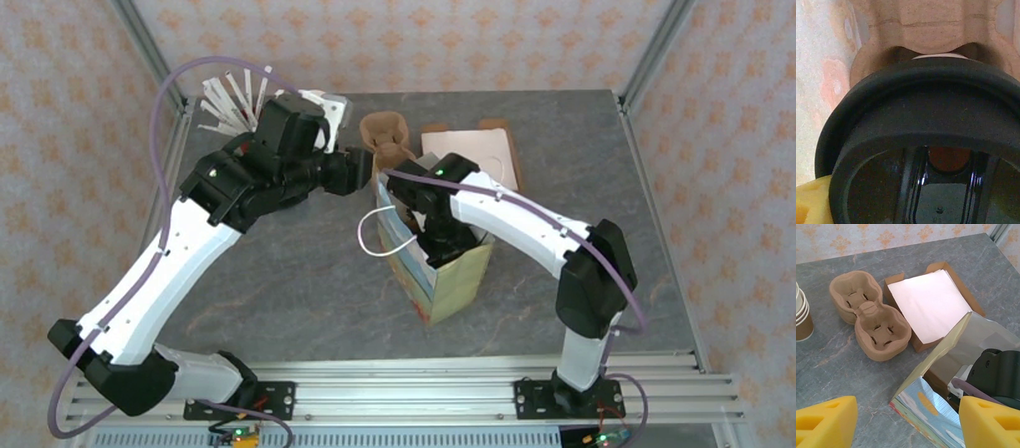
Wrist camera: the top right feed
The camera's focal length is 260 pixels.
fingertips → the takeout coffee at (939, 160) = 23 millimetres
